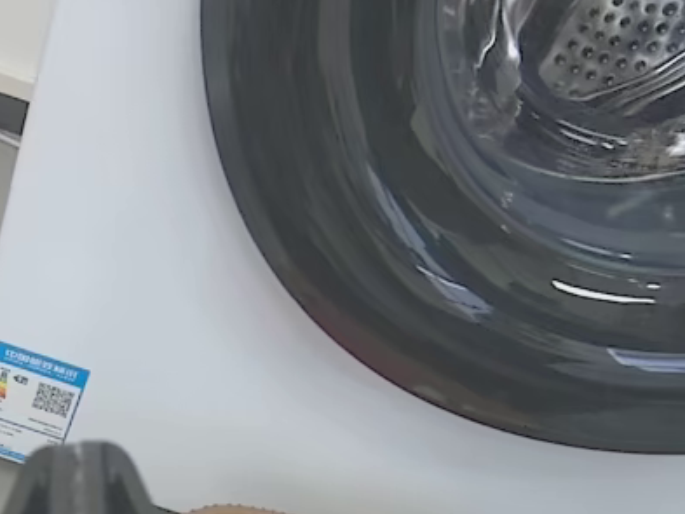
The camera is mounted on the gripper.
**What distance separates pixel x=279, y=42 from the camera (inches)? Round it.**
Somewhere near 17 in.

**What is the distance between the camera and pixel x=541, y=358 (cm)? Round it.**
Maybe 52 cm.

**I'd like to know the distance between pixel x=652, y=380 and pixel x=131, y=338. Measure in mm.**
Roughly 306 mm in a straight line.

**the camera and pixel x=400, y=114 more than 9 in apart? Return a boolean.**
true

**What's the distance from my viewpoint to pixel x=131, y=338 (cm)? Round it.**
It's roughly 56 cm from the lens.

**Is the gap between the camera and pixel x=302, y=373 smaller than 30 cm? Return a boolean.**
false

